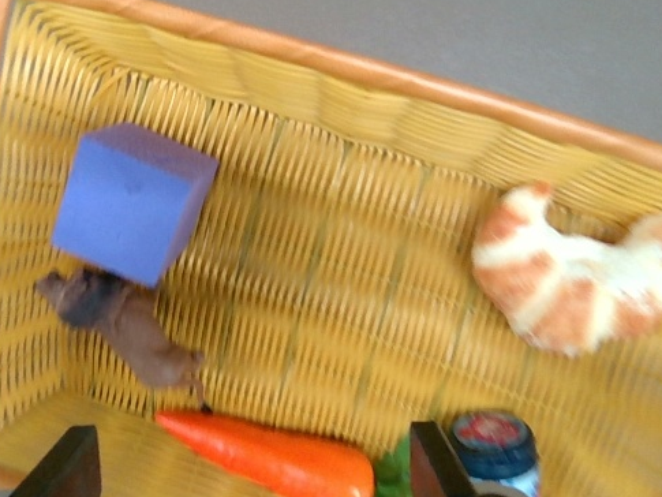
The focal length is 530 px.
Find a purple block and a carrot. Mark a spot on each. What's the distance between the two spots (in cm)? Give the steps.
Purple block: at (138, 187), depth ~ 26.0 cm
Carrot: at (322, 474), depth ~ 31.4 cm
Gap in the image plane ~ 19.1 cm
Depth gap = 31.4 - 26.0 = 5.4 cm
Straight-line distance = sqrt(gap in the image plane**2 + depth gap**2) = sqrt(19.1**2 + 5.4**2) = 19.8 cm
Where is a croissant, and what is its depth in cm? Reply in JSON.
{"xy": [571, 294], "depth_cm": 25.7}
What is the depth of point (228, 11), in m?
0.31
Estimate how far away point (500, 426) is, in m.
0.30
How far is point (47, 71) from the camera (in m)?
0.28
